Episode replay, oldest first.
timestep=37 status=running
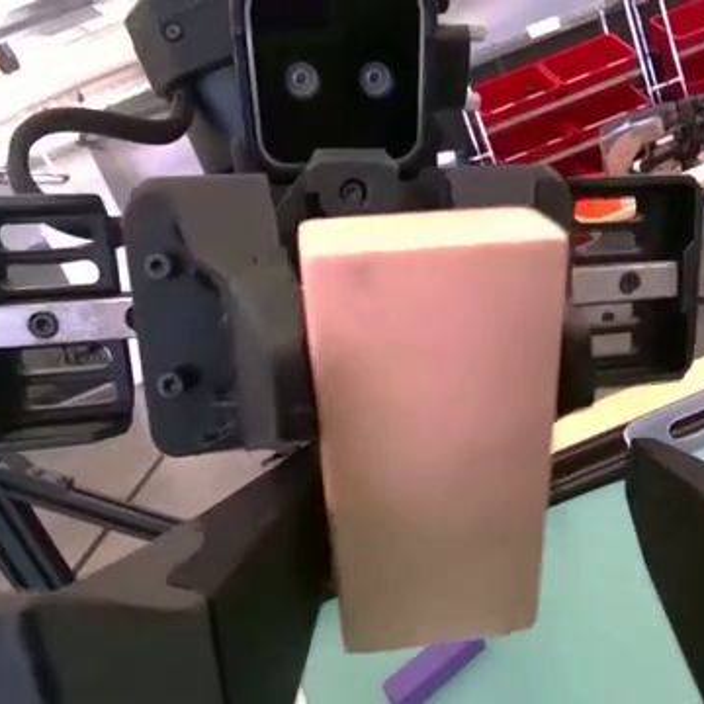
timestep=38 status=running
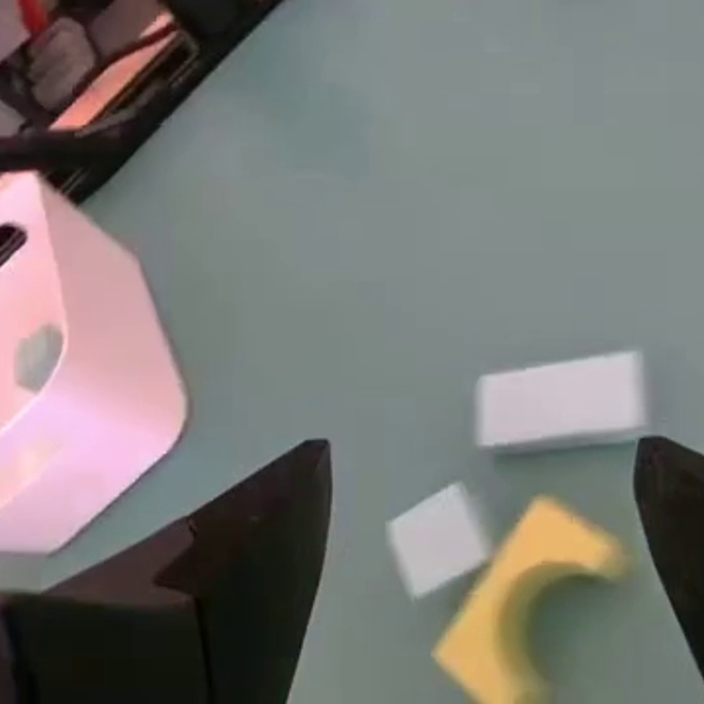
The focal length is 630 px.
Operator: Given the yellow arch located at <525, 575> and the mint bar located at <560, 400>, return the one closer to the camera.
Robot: The yellow arch
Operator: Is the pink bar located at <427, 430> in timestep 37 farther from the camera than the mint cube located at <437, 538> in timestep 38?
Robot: Nope
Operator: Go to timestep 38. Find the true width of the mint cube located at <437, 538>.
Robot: 1.3 inches
